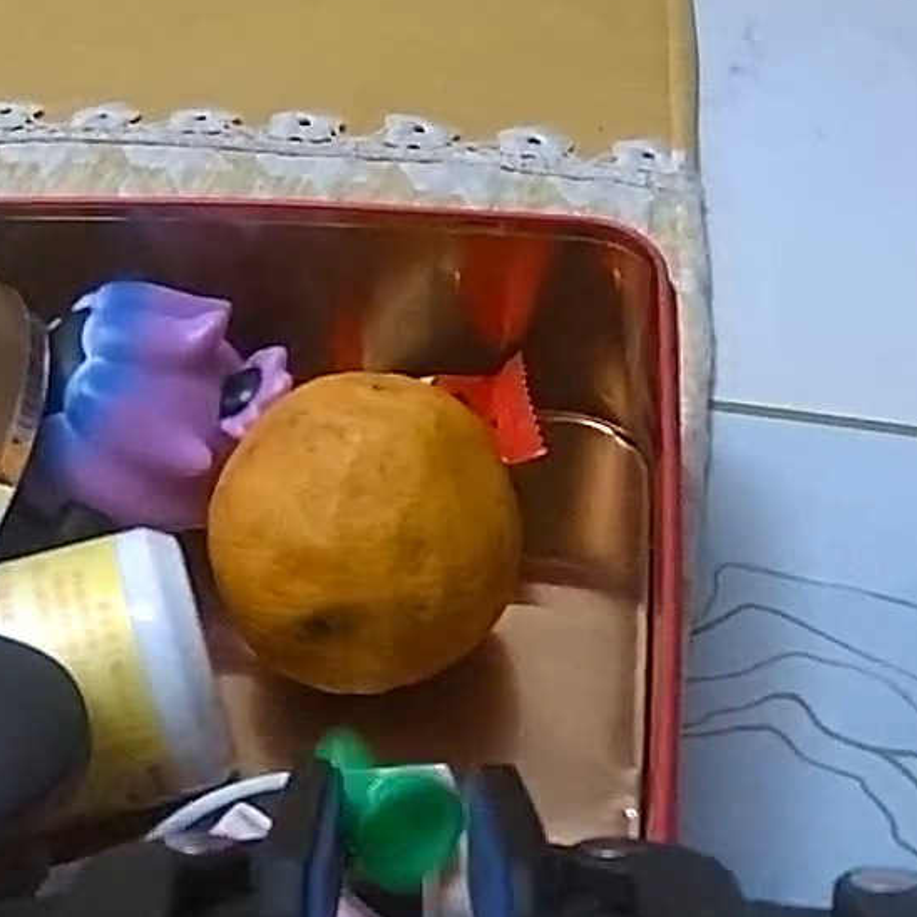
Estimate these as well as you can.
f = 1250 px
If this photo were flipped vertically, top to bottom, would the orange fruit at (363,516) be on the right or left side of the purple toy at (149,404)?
right
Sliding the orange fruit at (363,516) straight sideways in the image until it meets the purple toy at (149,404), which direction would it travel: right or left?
left
